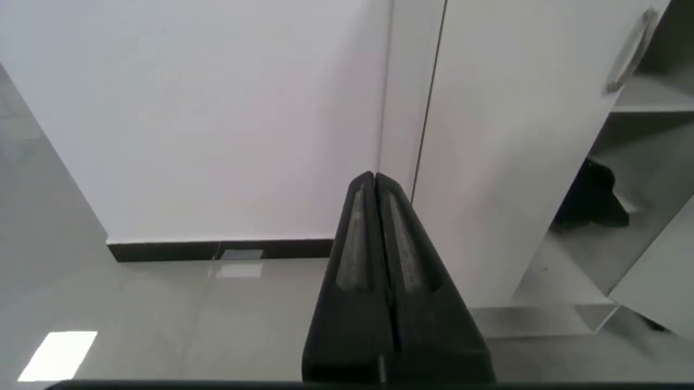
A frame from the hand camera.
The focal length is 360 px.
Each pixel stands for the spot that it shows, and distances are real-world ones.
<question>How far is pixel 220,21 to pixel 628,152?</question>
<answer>818 millimetres</answer>
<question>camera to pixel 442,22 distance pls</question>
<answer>384 millimetres</answer>
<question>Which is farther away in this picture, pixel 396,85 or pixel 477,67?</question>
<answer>Pixel 396,85</answer>
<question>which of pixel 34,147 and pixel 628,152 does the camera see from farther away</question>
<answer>Pixel 34,147</answer>
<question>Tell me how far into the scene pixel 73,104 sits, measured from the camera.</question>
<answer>660 millimetres</answer>
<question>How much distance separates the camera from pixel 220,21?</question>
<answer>590 millimetres</answer>
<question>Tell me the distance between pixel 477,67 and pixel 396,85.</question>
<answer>181 millimetres</answer>
